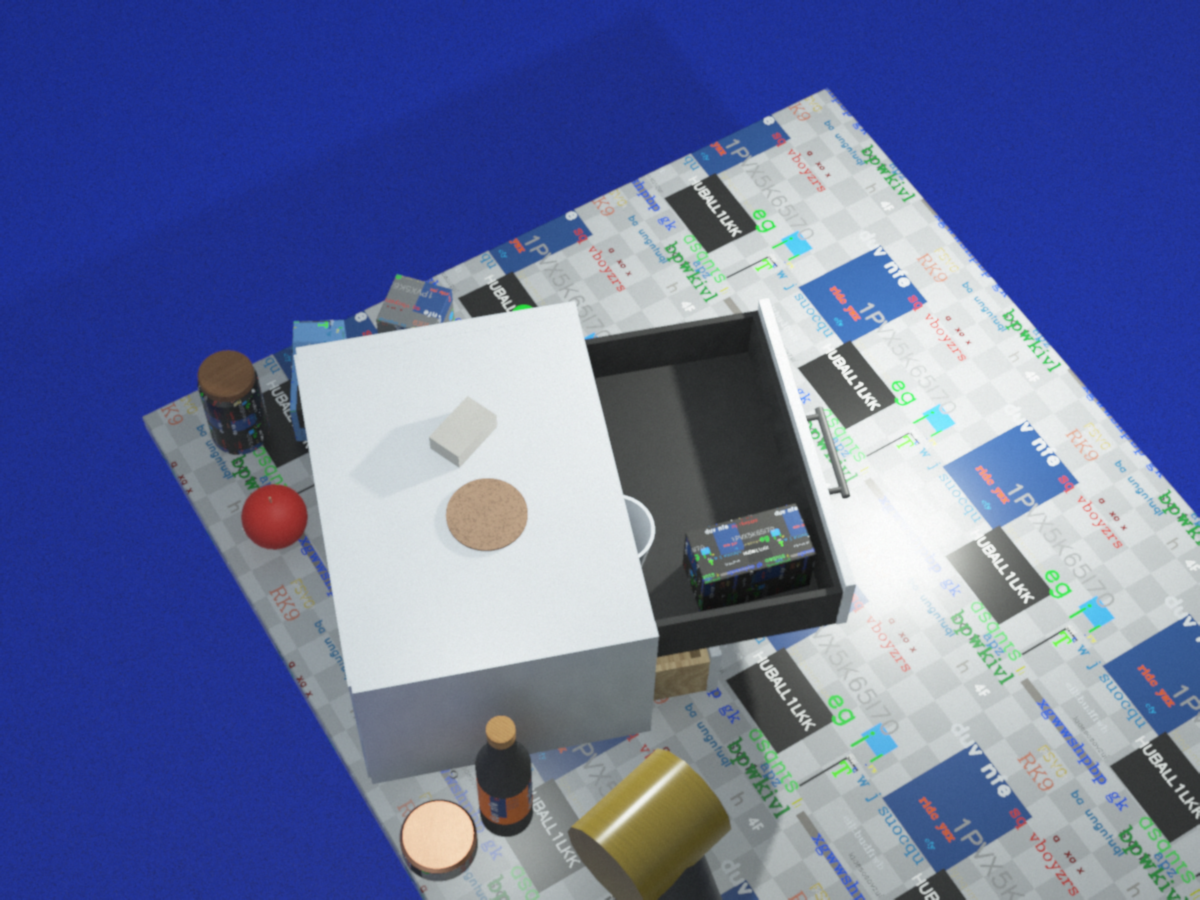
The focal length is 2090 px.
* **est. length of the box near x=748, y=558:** 14 centimeters.
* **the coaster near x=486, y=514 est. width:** 9 centimeters.
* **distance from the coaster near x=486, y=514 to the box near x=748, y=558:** 29 centimeters.
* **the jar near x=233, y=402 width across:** 7 centimeters.
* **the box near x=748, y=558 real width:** 9 centimeters.
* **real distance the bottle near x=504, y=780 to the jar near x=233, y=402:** 59 centimeters.
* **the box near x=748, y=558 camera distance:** 227 centimeters.
